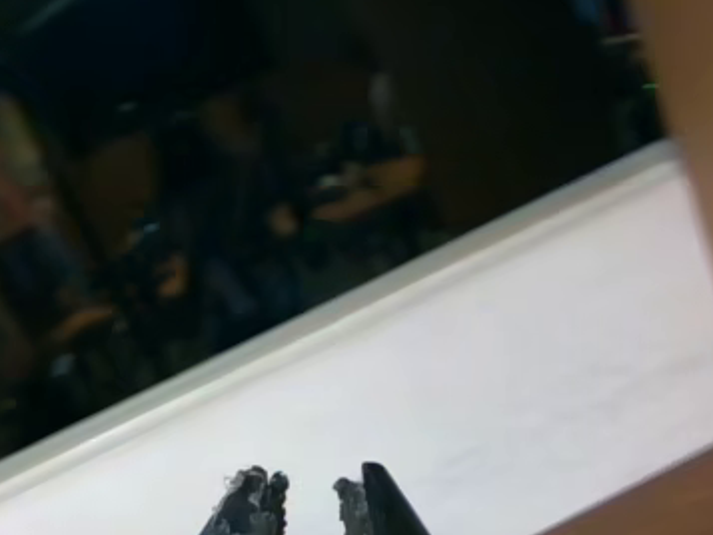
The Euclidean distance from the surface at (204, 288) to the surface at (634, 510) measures 0.9 metres.
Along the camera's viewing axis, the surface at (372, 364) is 0.7 metres out.
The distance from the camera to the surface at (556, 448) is 0.8 metres.
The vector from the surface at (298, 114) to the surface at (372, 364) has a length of 0.7 metres.
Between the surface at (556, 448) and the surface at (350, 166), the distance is 0.7 metres.
